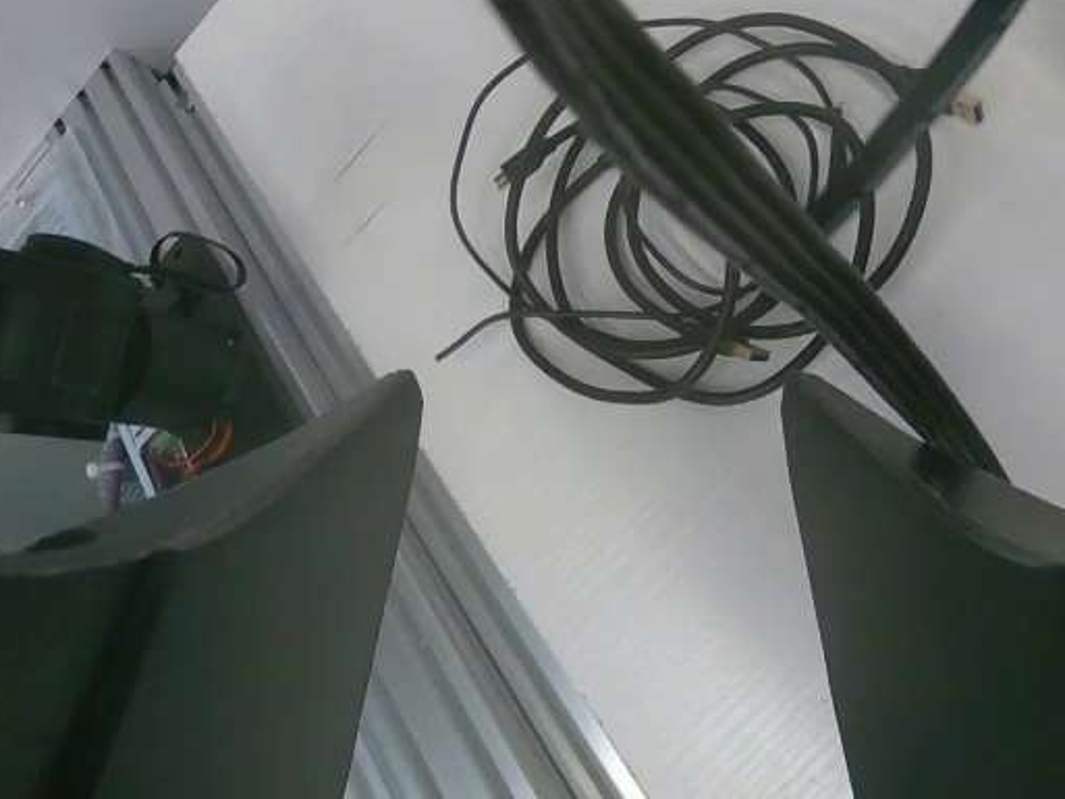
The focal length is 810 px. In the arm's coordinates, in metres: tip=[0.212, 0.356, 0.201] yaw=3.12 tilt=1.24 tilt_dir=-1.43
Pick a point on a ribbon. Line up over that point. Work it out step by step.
Ribbon: at (642, 135)
Spot straight below the gripper: (814, 496)
Gap right in the picture ≈ 0.040 m (measured parallel to the ground, though from here the point appears left of the landing spot)
Gap up in the picture ≈ 0.009 m
Picture right, in the arm's axes = (cos(yaw), sin(yaw)) = (cos(3.12), sin(3.12)) = (-1.000, 0.022)
Picture up, in the arm's axes = (-sin(yaw), cos(yaw)) = (-0.022, -1.000)
Move = gap right × picture right + gap up × picture up = 0.040 × (-1.000, 0.022) + 0.009 × (-0.022, -1.000) = (-0.040, -0.008) m
New position = tip + move = (0.212, 0.356) + (-0.040, -0.008) = (0.172, 0.348) m
Distance to move = √((-0.040)² + (-0.008)²) = 0.041 m
Lined up before moving (within 0.02 m)? 0.041 ≥ 0.02, so no
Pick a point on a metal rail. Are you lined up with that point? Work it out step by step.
Metal rail: at (455, 592)
Spot straight below the gripper: (814, 496)
Gap right in the picture ≈ -0.165 m
Gap up in the picture ≈ -0.036 m
Picture right, in the arm's axes = (cos(yaw), sin(yaw)) = (cos(3.12), sin(3.12)) = (-1.000, 0.022)
Picture up, in the arm's axes = (-sin(yaw), cos(yaw)) = (-0.022, -1.000)
Move = gap right × picture right + gap up × picture up = -0.165 × (-1.000, 0.022) + (-0.036) × (-0.022, -1.000) = (0.166, 0.032) m
New position = tip + move = (0.212, 0.356) + (0.166, 0.032) = (0.378, 0.388) m
Distance to move = √(0.166² + 0.032²) = 0.169 m
Lined up (within 0.02 m)? 0.169 ≥ 0.02, so no
